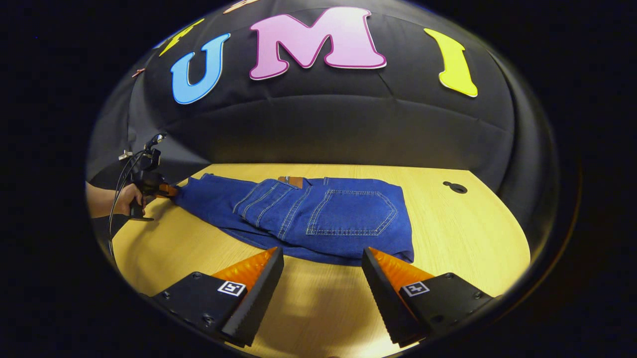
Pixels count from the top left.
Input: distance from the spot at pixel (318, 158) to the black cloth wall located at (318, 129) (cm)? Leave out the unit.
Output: 10.9
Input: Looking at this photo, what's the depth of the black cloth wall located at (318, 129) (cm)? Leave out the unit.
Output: 42.4
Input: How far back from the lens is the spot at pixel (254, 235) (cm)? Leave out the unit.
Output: 23.4
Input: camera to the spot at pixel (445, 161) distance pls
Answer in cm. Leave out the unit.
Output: 39.6
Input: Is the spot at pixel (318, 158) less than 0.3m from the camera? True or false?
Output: False
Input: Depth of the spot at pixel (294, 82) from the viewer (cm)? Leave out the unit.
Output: 33.5
